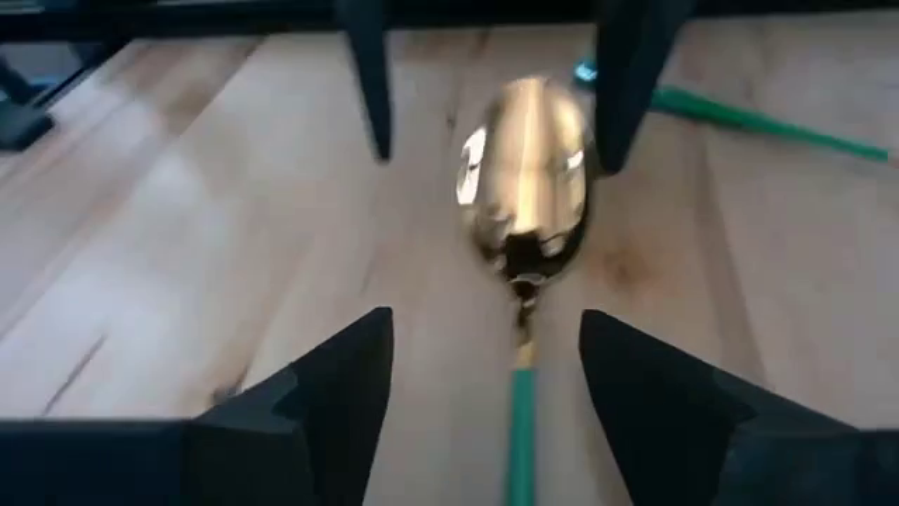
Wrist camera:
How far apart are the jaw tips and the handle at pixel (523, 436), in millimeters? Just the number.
25
